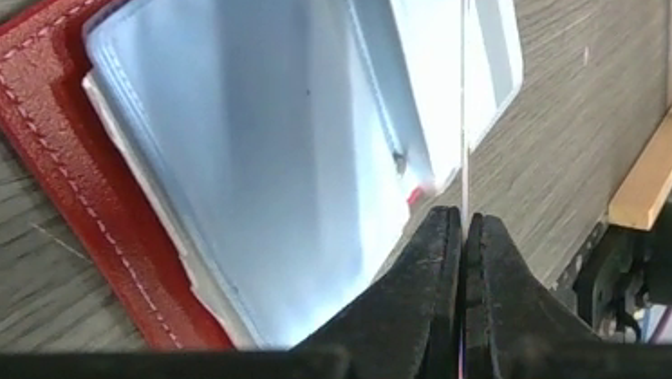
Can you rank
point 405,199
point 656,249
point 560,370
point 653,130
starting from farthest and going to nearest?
point 653,130, point 656,249, point 405,199, point 560,370

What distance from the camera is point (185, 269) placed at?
151mm

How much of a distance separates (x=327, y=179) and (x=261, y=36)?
0.123 ft

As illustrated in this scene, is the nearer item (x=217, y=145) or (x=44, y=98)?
(x=44, y=98)

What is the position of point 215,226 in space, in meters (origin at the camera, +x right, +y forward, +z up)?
(-0.021, 0.151, -0.007)

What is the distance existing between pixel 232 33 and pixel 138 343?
0.195ft

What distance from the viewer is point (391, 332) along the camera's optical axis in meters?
0.089

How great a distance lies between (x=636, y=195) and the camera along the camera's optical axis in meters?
0.411

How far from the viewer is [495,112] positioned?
0.233 m

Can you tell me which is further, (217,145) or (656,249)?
(656,249)

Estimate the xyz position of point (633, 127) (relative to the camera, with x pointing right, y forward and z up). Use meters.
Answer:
(0.171, 0.429, 0.035)

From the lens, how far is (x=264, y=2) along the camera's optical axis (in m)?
0.154

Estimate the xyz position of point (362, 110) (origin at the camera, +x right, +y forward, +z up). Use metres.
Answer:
(0.007, 0.184, 0.018)

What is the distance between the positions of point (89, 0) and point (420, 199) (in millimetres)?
123

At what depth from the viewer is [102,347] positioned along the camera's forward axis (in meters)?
0.150

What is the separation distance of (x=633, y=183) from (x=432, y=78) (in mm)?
268

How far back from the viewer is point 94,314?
0.144 meters

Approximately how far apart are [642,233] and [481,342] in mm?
373

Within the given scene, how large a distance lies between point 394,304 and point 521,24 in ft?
0.668

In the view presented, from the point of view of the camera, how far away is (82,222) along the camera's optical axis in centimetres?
13.4

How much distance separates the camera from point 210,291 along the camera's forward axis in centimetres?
15.3

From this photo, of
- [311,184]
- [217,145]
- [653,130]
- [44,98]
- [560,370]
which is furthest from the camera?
[653,130]
